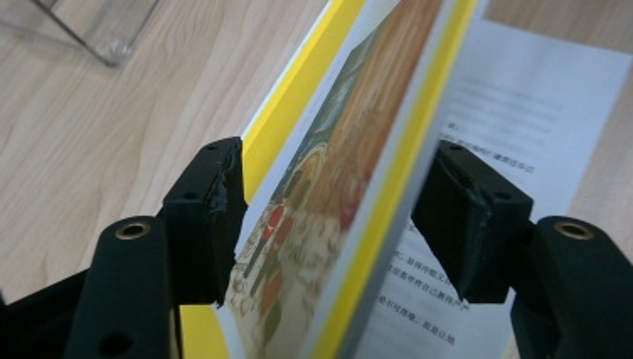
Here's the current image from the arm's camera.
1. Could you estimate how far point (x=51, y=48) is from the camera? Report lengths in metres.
0.264
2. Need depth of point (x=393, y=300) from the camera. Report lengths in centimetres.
16.1
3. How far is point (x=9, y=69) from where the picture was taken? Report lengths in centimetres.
26.6
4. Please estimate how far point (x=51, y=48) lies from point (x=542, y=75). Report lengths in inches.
12.8
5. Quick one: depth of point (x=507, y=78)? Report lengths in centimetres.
18.4
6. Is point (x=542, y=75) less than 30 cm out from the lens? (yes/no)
yes
